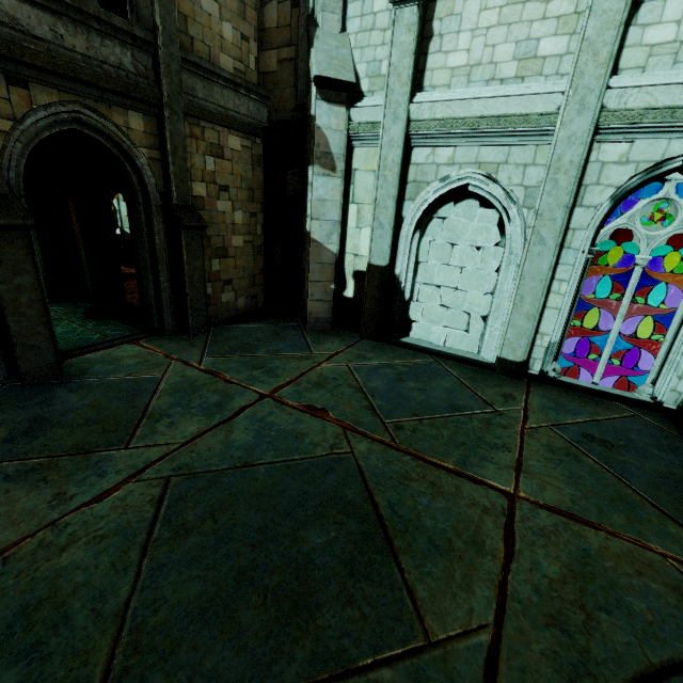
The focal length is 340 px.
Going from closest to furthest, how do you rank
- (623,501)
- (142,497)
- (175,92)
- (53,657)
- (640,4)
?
(53,657), (142,497), (623,501), (640,4), (175,92)

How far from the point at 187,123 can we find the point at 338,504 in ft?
26.7

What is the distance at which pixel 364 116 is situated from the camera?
7.76m

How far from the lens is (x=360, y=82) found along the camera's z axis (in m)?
7.91

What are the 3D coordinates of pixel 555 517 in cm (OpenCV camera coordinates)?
(251, 206, 400)

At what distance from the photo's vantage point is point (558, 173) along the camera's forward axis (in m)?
6.21

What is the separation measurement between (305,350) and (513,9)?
25.4 ft

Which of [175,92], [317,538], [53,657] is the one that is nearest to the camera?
[53,657]

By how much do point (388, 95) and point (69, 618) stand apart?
9.26 meters

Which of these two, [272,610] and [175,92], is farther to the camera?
[175,92]

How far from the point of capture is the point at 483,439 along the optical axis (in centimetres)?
534

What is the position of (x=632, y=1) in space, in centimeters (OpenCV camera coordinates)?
(473, -552, 555)

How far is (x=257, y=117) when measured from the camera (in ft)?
29.9

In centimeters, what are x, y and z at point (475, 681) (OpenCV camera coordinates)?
(99, 250, 251)

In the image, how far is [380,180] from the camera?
7.84 m

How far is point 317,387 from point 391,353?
2.58m

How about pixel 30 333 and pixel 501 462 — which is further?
pixel 30 333

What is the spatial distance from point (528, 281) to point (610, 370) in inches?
106

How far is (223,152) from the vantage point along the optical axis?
8.32 m

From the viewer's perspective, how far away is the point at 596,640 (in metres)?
2.82

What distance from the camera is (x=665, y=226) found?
621 cm

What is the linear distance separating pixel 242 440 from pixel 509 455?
3888 millimetres
